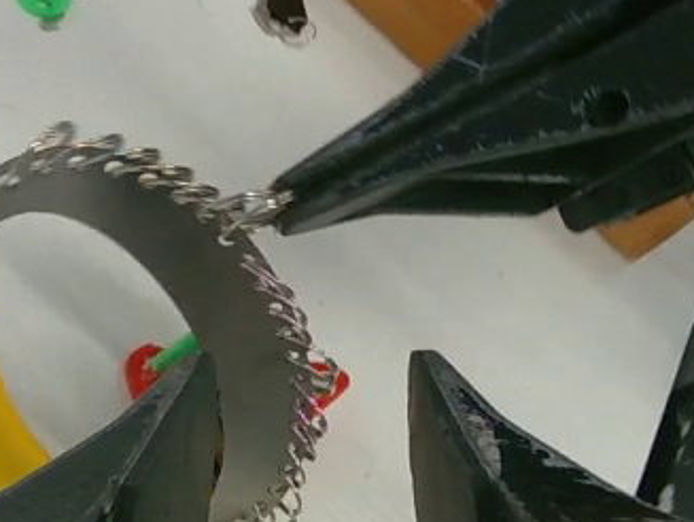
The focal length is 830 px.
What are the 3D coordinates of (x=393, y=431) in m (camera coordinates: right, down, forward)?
(0.018, 0.066, 0.321)

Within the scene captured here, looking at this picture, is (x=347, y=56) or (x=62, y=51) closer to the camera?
(x=62, y=51)

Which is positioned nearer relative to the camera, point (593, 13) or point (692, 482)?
point (593, 13)

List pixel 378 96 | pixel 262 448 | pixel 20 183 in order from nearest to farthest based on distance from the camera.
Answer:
pixel 20 183 → pixel 262 448 → pixel 378 96

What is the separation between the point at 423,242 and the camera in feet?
1.27

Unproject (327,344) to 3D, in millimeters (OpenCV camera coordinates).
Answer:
(-8, 33, 327)

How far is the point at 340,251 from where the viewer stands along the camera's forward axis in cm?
35.8

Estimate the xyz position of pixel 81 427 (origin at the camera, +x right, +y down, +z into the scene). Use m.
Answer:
(-0.084, 0.053, 0.260)

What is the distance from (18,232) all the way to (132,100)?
3.36 inches

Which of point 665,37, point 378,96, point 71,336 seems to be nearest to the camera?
point 665,37

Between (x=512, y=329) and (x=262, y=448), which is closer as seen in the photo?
(x=262, y=448)

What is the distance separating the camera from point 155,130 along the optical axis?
34.1 centimetres

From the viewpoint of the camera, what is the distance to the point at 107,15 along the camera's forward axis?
36.1 cm

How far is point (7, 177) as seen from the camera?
18.4 cm

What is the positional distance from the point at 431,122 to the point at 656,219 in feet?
0.96

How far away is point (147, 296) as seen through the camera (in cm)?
29.8

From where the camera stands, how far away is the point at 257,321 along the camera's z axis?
200 millimetres

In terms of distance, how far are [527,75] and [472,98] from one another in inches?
0.50

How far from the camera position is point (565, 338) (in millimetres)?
404

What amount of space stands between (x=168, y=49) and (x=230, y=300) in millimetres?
208

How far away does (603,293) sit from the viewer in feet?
1.44

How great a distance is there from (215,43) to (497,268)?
17.2 cm
